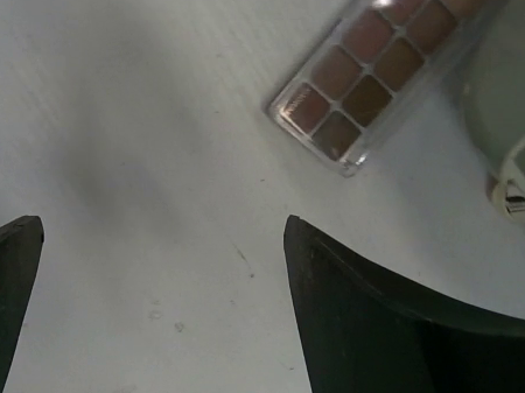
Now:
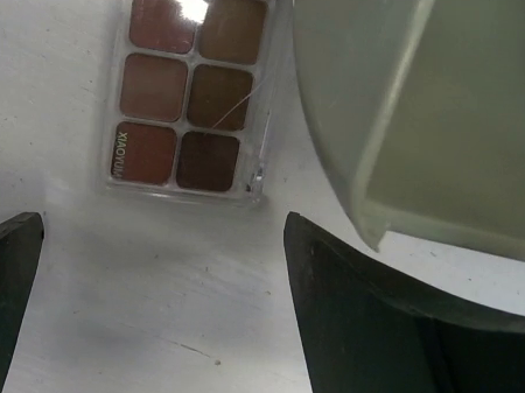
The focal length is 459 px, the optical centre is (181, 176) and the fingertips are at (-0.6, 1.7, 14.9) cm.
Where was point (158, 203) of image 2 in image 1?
[293, 144]
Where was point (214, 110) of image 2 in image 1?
[358, 106]
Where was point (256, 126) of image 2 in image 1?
[375, 130]
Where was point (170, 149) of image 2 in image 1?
[321, 115]
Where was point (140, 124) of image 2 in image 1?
[315, 90]
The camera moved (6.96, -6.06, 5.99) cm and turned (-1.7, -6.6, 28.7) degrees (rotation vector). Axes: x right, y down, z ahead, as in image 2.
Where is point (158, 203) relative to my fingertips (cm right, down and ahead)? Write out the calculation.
Match in image 1: (293, 144)
Lens distortion: small
Corrected for the turn = (293, 144) rotated by (1.7, 6.6, -28.7) degrees = (315, 65)
Disparity in x = 315 - 158 = 157 px
Pixels from centre = 315 - 181 = 134 px
Depth = (focal length * move right - pixels from centre * move ahead) / disparity = (459 * 6.96 - 134 * 5.99) / 157 = (3194.64 - 802.66) / 157 = 2391.98 / 157 = 15.2 cm
Right of the camera = (x - centre x) * depth / focal length = (158 - 181) * 15.2 / 459 = -0.8 cm
Down from the camera = (y - centre y) * depth / focal length = (203 - 176) * 15.2 / 459 = 0.9 cm
From the fingertips = (right, down, depth) - fingertips = (-0.8, 0.9, 15.2) - (-0.6, 1.7, 14.9) = (-0.2, -0.8, 0.3) cm
Would closing now pinch that exact spot? maybe
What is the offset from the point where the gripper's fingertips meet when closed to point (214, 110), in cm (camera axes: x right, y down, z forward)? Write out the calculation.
Match in image 1: (358, 106)
Lens distortion: small
Corrected for the turn = (358, 106) rotated by (1.7, 6.6, -28.7) degrees = (358, -5)
Disparity in x = 358 - 214 = 144 px
Pixels from centre = 358 - 181 = 177 px
Depth = (focal length * move right - pixels from centre * move ahead) / disparity = (459 * 6.96 - 177 * 5.99) / 144 = (3194.64 - 1060.23) / 144 = 2134.41 / 144 = 14.8 cm
Right of the camera = (x - centre x) * depth / focal length = (214 - 181) * 14.8 / 459 = 1.1 cm
Down from the camera = (y - centre y) * depth / focal length = (110 - 176) * 14.8 / 459 = -2.1 cm
From the fingertips = (right, down, depth) - fingertips = (1.1, -2.1, 14.8) - (-0.6, 1.7, 14.9) = (1.7, -3.8, -0.1) cm
Would closing now pinch that exact spot? no
